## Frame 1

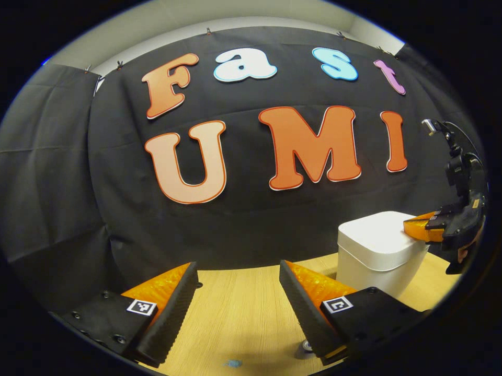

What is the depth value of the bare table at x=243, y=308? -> 36.8 centimetres
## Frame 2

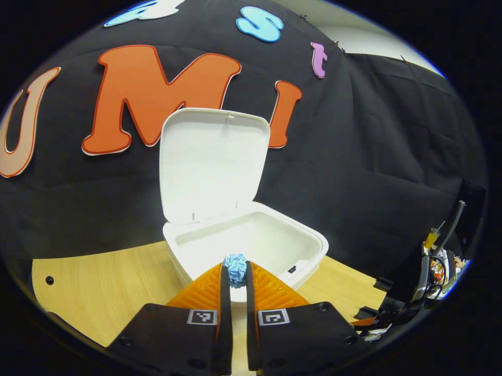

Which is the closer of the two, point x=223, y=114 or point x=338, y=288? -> Point x=223, y=114
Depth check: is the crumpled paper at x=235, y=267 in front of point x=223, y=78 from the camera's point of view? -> Yes
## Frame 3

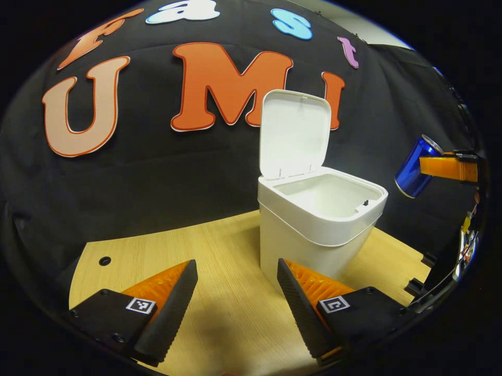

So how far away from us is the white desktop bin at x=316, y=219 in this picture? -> 18.2 centimetres
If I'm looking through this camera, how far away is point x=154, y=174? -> 39.1 centimetres
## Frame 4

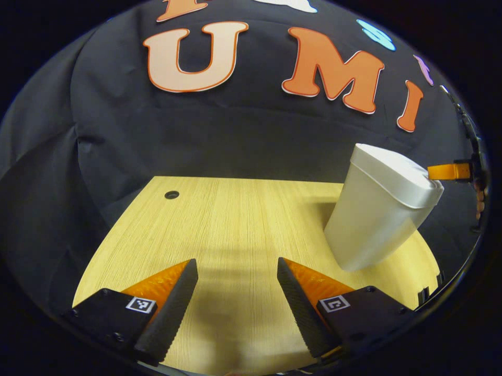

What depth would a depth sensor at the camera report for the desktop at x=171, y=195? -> 44.1 centimetres
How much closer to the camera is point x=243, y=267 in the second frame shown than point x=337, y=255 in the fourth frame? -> 15.8 centimetres
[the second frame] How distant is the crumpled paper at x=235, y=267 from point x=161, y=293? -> 36.0 centimetres
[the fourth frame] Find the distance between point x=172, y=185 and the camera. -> 48.6 centimetres
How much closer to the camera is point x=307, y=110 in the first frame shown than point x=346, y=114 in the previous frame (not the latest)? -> 10.2 centimetres
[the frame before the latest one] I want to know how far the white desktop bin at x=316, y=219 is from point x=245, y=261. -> 31.7 centimetres
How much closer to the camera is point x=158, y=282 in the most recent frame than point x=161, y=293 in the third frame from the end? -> 21.1 centimetres
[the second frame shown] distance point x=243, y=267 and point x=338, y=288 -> 48.1 centimetres
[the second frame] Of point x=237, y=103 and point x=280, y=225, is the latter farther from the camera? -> No
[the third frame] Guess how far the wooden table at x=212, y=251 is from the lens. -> 45.1 centimetres
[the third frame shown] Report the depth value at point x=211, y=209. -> 53.6 centimetres
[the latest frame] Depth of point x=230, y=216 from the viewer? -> 38.6 centimetres
